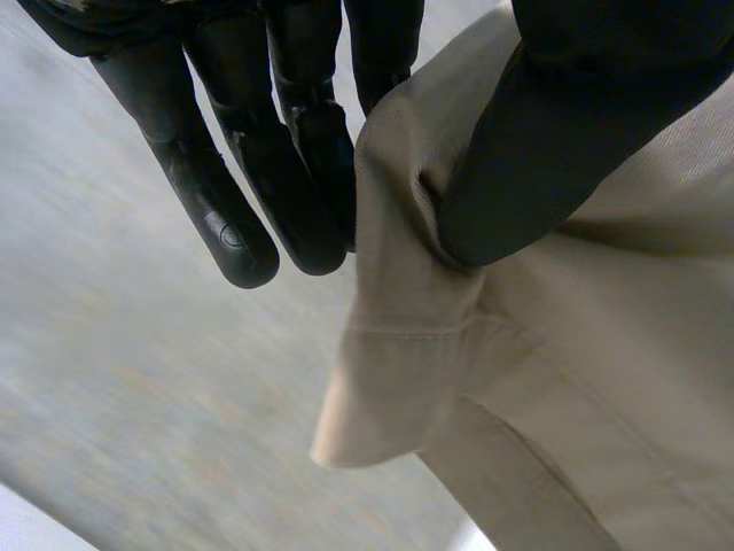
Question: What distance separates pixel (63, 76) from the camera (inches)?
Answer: About 29.5 inches.

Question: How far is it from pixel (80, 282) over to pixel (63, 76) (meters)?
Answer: Best guess: 0.351 meters.

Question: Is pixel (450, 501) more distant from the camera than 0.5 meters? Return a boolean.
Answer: true

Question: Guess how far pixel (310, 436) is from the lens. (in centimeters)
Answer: Approximately 74.6 centimeters.

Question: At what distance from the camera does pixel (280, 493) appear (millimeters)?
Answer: It's roughly 728 millimeters from the lens.

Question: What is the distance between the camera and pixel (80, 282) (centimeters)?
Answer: Maybe 72.0 centimeters.

